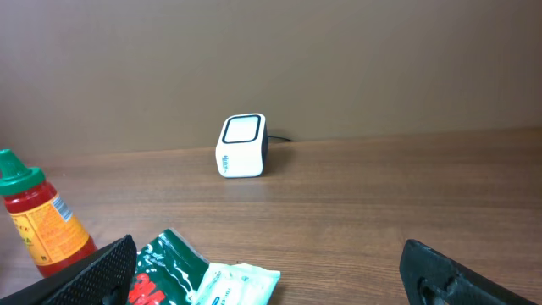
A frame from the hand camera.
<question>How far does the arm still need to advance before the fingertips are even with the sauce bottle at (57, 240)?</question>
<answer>Approx. 16.9 centimetres.</answer>
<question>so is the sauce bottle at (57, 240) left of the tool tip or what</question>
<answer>Yes.</answer>
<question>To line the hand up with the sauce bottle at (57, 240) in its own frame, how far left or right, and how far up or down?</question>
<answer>24.5 centimetres to the left, then 15.2 centimetres down.</answer>
